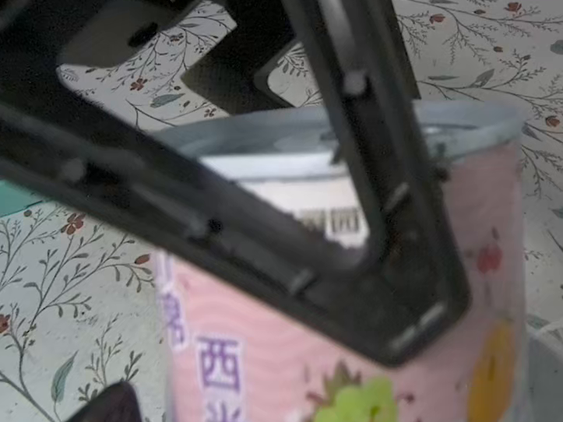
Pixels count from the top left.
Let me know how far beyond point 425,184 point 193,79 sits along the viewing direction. 0.093 meters
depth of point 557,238 0.299 meters
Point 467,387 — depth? 0.079 meters
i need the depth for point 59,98 0.072 meters
